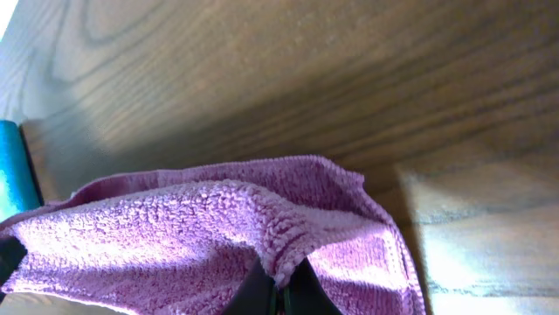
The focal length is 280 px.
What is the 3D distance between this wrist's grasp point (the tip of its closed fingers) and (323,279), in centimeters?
4.4

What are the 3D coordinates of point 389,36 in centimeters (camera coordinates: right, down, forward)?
(4.4, -4.7, 11.1)

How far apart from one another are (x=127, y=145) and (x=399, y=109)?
202mm

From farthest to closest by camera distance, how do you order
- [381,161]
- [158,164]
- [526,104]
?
[158,164] → [381,161] → [526,104]

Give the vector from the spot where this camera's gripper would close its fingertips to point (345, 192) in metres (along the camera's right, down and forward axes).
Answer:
(0.031, -0.019, 0.031)

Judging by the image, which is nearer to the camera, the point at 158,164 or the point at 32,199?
the point at 158,164

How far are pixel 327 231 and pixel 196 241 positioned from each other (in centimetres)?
7.9

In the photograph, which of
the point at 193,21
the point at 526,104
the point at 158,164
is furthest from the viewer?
the point at 158,164

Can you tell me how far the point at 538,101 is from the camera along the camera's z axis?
9.0cm

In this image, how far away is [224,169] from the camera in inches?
6.47

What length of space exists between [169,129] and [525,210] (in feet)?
0.618

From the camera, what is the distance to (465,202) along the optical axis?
104mm

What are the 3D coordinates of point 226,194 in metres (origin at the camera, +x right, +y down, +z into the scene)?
(-0.023, 0.017, 0.127)

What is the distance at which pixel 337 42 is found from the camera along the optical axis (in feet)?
0.401

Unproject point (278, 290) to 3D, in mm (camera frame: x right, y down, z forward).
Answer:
(0, 31, 66)

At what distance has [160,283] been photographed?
172 millimetres

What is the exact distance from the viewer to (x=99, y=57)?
0.230 metres

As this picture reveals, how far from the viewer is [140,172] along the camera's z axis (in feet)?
0.677

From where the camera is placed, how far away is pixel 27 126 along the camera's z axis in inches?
13.39

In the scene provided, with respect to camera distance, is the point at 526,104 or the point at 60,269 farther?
the point at 60,269

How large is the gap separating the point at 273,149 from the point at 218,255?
62 mm

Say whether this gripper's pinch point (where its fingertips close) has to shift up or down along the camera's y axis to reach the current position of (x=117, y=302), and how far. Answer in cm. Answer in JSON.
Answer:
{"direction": "down", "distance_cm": 5.9}

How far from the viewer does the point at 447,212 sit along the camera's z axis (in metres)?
0.108

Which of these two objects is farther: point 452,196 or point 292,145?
point 292,145

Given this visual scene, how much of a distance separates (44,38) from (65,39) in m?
0.047

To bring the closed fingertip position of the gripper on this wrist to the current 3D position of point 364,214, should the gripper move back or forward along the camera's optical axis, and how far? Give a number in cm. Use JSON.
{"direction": "forward", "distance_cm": 2.7}

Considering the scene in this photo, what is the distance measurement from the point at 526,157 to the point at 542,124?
11mm
